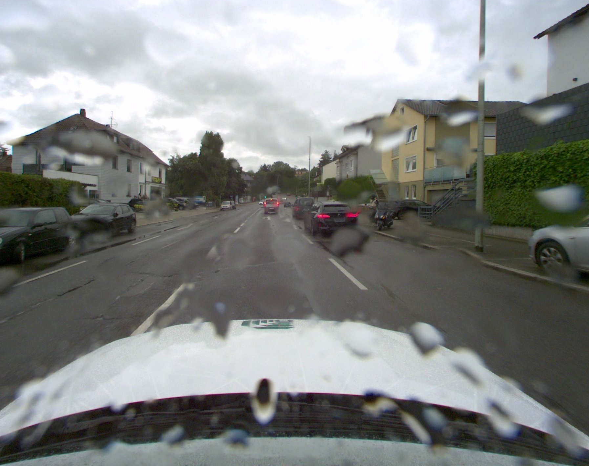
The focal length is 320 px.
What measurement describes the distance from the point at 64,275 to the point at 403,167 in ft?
104

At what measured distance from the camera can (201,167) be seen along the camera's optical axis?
2245 inches

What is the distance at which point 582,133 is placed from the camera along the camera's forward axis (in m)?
9.99

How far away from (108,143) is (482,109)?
109 feet

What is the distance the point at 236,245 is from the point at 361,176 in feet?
103

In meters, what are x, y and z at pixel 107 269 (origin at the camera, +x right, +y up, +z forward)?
(-4.36, -0.83, 7.08)

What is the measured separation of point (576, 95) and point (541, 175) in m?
2.49

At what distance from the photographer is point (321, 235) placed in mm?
13047

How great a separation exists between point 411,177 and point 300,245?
78.3 ft

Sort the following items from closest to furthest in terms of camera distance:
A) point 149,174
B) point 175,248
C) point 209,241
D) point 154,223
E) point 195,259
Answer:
1. point 195,259
2. point 175,248
3. point 209,241
4. point 154,223
5. point 149,174

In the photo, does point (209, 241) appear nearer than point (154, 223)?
Yes

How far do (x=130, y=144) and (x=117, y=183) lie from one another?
299 inches

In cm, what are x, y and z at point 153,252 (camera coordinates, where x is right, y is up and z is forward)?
(-424, -58, 921)

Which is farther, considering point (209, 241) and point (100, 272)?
point (209, 241)

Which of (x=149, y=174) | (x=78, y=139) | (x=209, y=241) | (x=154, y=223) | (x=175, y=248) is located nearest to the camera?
(x=175, y=248)

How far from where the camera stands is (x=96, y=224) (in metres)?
12.2

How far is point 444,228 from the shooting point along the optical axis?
15.3 meters

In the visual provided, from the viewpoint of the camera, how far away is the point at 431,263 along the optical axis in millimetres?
7947

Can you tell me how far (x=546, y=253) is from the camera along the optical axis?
261 inches

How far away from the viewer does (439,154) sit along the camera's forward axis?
94.7 feet

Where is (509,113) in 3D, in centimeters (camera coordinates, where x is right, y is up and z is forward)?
(814, 457, 1269)

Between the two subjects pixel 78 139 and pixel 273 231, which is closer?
pixel 273 231

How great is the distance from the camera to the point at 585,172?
362 inches
